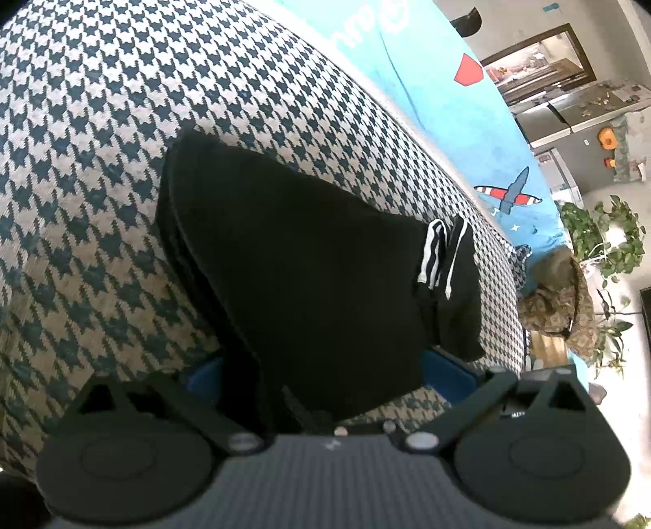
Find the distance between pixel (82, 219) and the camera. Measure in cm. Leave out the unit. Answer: 12.2
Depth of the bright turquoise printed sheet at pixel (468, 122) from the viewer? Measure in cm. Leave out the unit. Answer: 49.1
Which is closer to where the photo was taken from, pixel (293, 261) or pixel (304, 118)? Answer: pixel (293, 261)
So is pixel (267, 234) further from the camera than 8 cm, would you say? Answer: Yes
